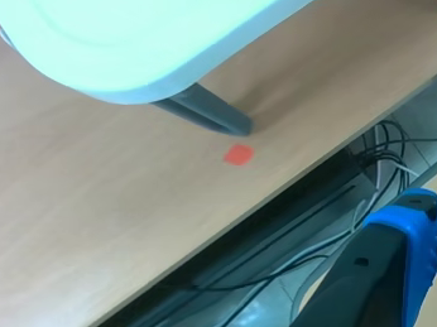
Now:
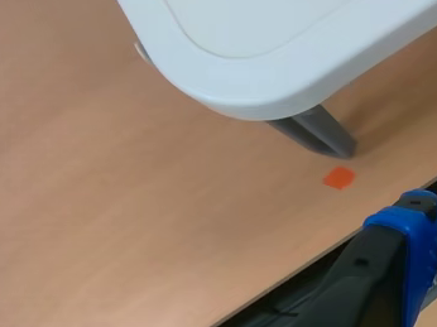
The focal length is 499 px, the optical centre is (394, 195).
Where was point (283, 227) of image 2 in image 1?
[186, 205]
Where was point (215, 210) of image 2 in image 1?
[116, 191]
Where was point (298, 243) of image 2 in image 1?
[202, 219]
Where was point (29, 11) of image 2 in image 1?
out of view
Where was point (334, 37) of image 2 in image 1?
[192, 26]
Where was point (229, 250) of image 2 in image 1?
[133, 229]
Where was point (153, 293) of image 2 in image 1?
[57, 276]
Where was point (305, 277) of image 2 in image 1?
[218, 252]
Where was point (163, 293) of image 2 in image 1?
[68, 275]
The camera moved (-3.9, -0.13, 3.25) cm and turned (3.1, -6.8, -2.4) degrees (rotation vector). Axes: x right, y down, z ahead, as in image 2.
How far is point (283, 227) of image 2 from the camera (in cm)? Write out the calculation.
In image 1: (186, 205)
Lens distortion: small
Without the rotation = (186, 205) rotated by (-3.1, 6.8, 2.4) degrees = (251, 224)
Disparity in x = 251 − 283 = -32 px
Pixels from centre = 251 − 394 = -143 px
Depth = (focal length × move right − pixels from centre × move ahead) ÷ disparity = (499 × (-3.9) − (-143) × 3.25) ÷ (-32) = (-1946.1 − (-464.75)) ÷ (-32) = -1481.35 ÷ (-32) = 46.3 cm
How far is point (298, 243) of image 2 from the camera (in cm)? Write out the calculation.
In image 1: (202, 219)
Lens distortion: small
Without the rotation = (202, 219) rotated by (-3.1, 6.8, 2.4) degrees = (265, 238)
Disparity in x = 265 − 298 = -33 px
Pixels from centre = 265 − 394 = -129 px
Depth = (focal length × move right − pixels from centre × move ahead) ÷ disparity = (499 × (-3.9) − (-129) × 3.25) ÷ (-33) = (-1946.1 − (-419.25)) ÷ (-33) = -1526.85 ÷ (-33) = 46.3 cm
